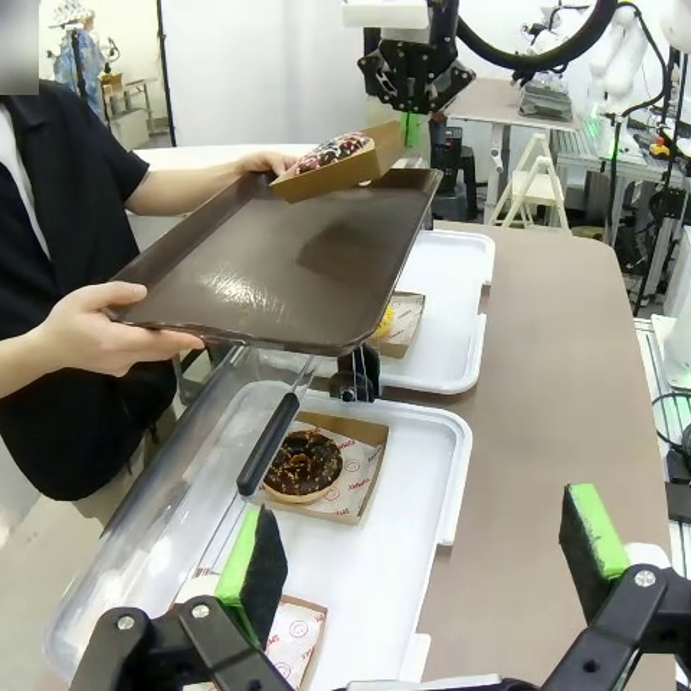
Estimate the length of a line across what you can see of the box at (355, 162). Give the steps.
Physical span ≈ 14.4 cm
Edge pixels: (286, 200), (402, 137)
Span in the image = √((402 - 286)² + (200 - 137)²) = 132 px
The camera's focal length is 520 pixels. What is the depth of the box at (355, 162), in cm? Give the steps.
Depth = focal length · physical span / span in the image = 520 · 14.4 / 132 = 56.7 cm
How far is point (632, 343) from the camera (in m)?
0.76
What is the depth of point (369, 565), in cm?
48.7
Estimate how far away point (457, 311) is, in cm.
81.5
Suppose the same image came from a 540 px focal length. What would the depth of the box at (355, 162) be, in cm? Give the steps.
Depth = focal length · physical span / span in the image = 540 · 14.4 / 132 = 58.9 cm
